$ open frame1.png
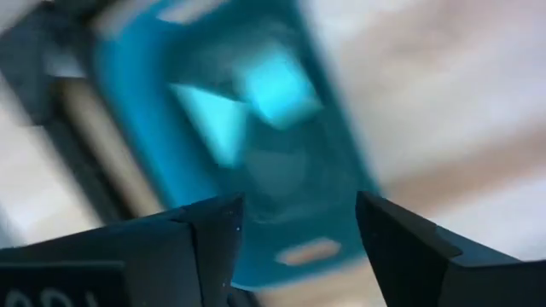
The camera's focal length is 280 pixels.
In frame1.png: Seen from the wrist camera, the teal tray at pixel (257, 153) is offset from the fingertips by 24mm to the left.
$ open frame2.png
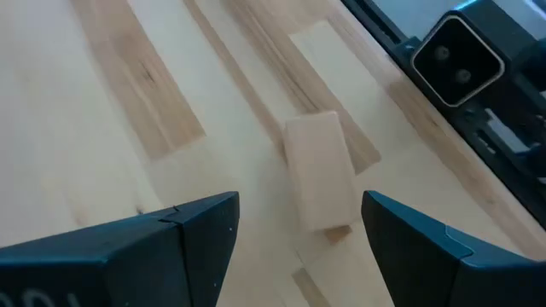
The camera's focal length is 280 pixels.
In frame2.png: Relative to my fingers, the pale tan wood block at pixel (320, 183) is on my right.
